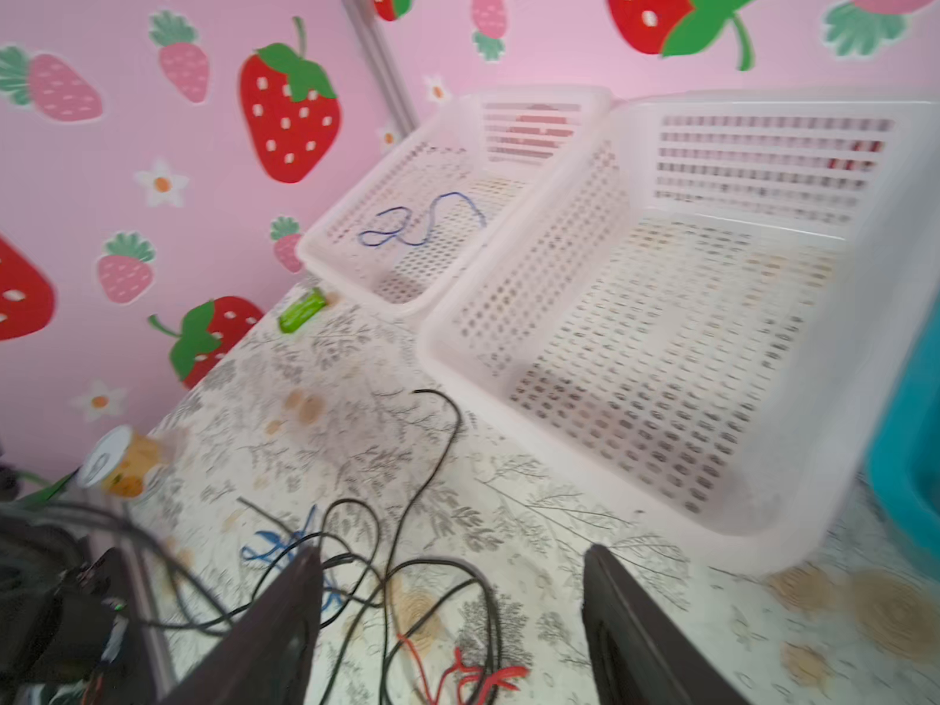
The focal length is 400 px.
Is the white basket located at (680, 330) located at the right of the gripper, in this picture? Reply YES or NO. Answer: YES
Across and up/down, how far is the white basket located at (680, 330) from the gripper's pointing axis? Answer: Shift 20.5 cm right and 5.9 cm down.
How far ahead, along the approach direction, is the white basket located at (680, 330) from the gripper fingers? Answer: Still 25.3 cm.
